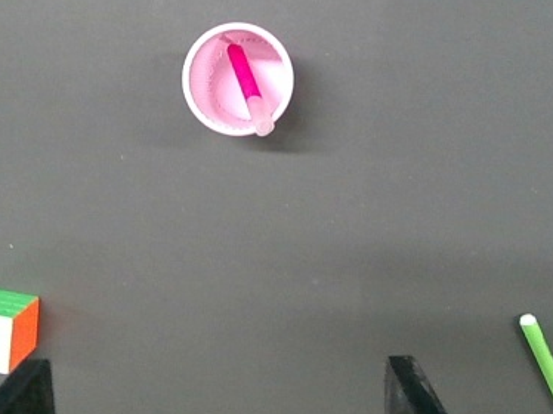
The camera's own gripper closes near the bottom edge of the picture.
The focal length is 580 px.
1. how far to the pink marker from the fingertips
(in centimeters)
Approximately 31.5 cm
2. Looking at this photo, what's the depth of the pink cup? (in centimeters)
Approximately 53.7 cm
3. which direction should the robot hand go, and how much, to face the pink cup straight on
(in centimeters)
3.3 cm to the left, 11.7 cm up
